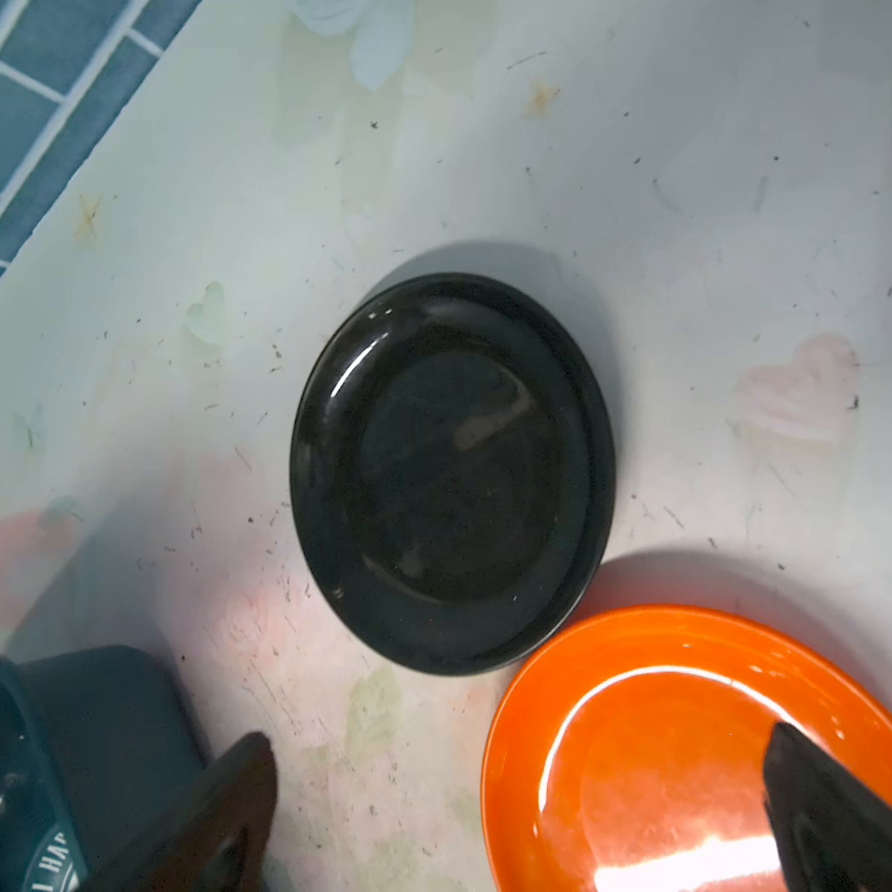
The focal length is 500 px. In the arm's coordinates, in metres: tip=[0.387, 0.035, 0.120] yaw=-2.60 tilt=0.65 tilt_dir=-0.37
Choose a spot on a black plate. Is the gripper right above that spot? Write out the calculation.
Black plate: pixel (450, 470)
Going straight down, the gripper lands at: (617, 628)
Error right in the picture ≈ -0.074 m
Error up in the picture ≈ 0.053 m
Picture right, in the arm's axes = (cos(yaw), sin(yaw)) = (cos(-2.60), sin(-2.60)) = (-0.857, -0.516)
Picture up, in the arm's axes = (-sin(yaw), cos(yaw)) = (0.516, -0.857)
Move = error right * picture right + error up * picture up = -0.074 * (-0.857, -0.516) + 0.053 * (0.516, -0.857) = (0.091, -0.007) m
Target = tip + move = (0.387, 0.035) + (0.091, -0.007) = (0.478, 0.028) m
Distance to move = sqrt(0.091^2 + (-0.007)^2) = 0.091 m
Lined up (within 0.02 m)? 0.091 >= 0.02, so no
